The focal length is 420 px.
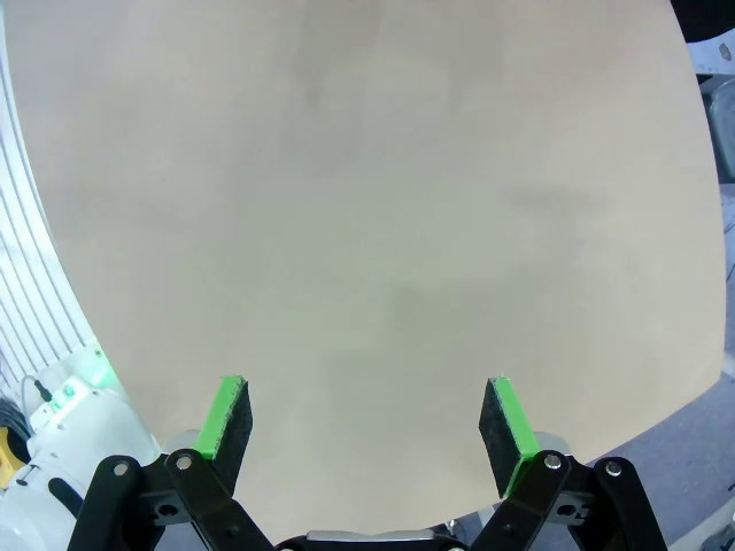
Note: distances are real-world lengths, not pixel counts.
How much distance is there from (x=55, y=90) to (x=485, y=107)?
0.35 meters

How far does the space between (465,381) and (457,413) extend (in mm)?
33

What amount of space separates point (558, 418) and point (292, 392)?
251 mm

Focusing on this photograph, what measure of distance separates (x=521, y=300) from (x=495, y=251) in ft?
0.16

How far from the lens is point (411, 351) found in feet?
1.07

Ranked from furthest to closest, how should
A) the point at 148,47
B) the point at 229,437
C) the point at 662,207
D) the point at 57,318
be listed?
the point at 57,318, the point at 662,207, the point at 148,47, the point at 229,437

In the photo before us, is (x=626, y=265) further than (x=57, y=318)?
No

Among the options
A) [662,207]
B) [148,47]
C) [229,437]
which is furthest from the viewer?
[662,207]

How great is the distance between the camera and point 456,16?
25.5cm

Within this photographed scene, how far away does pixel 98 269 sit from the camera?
289mm

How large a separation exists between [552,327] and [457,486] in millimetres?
181

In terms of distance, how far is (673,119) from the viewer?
283mm

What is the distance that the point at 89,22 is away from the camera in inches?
9.09

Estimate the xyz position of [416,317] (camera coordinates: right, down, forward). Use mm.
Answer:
(36, 24, 318)

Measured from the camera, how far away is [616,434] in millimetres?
373

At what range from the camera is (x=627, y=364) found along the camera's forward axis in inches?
13.70

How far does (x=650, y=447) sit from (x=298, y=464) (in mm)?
1868

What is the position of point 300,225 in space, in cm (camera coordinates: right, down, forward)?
(-4.9, -4.4, 29.2)

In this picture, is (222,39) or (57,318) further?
(57,318)

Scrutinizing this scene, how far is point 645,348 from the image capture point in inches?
13.58

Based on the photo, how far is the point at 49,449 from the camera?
342 millimetres

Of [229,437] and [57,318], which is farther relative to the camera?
[57,318]

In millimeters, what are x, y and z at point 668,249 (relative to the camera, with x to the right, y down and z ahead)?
(282, -35, 318)
